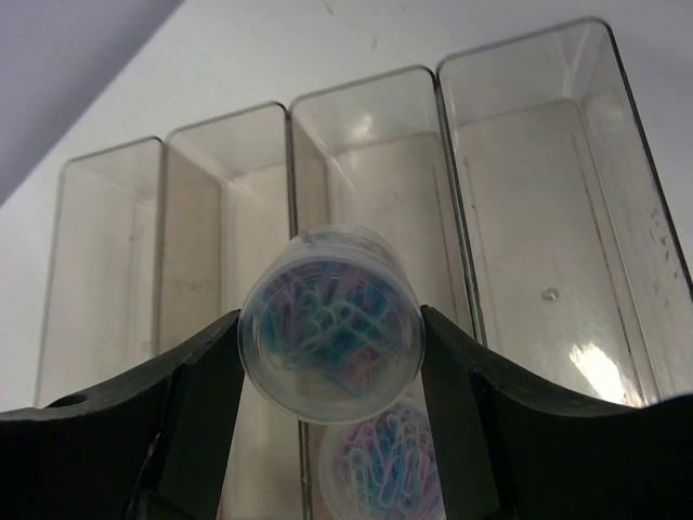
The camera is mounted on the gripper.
Identify the one closer to the camera: the small round roll located at x=329, y=324 or the surface at x=548, y=153.
=> It's the small round roll located at x=329, y=324.
Identify the one closer to the camera: the surface at x=34, y=352 or the surface at x=324, y=406.
=> It's the surface at x=324, y=406.
Identify the one closer to the camera: the surface at x=224, y=255 or the surface at x=619, y=143.
=> It's the surface at x=619, y=143.
Identify the one closer to the camera: the surface at x=295, y=215 or the surface at x=142, y=501.
=> It's the surface at x=142, y=501.
How far is the small round roll located at x=329, y=324 from the surface at x=548, y=153? Roughly is fine.
=> 179 mm or so.
The surface at x=224, y=255 is how far from the surface at x=142, y=501? Roughly is fine.
=> Around 222 mm, point to point.
